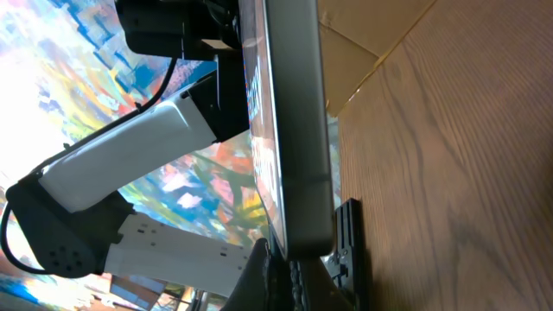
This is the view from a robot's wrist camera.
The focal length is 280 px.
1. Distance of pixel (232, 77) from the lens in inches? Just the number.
9.6
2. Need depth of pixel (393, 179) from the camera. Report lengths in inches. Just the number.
19.0
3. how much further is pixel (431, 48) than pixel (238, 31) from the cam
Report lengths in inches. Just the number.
12.6
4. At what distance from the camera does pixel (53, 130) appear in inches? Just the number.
44.1
